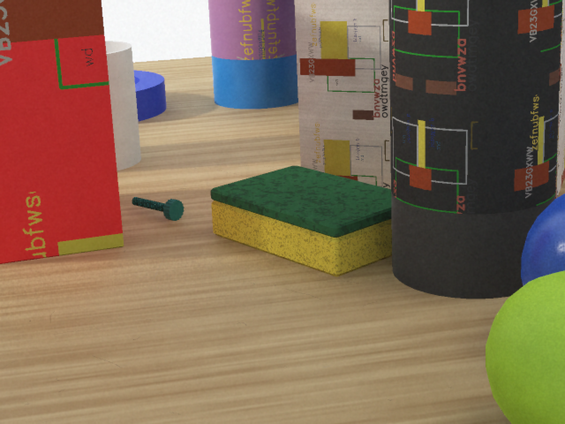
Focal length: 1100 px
Q: So how far away from us is the sponge at <307, 218> in this picture, in millimetres?
A: 530 millimeters.
Q: Please tell me the depth of pixel <493, 325> as seen from the camera. Answer in millimetres.
A: 365 millimeters.
Q: What distance separates the bolt at <168, 209> from the camera, in millimetres?
A: 613 millimeters.
Q: Which lies at the greater depth: pixel <409, 86> or pixel <216, 47>?
A: Pixel <216, 47>.
Q: What's the camera's distance to pixel <378, 328>, in millimetres?
A: 467 millimeters.
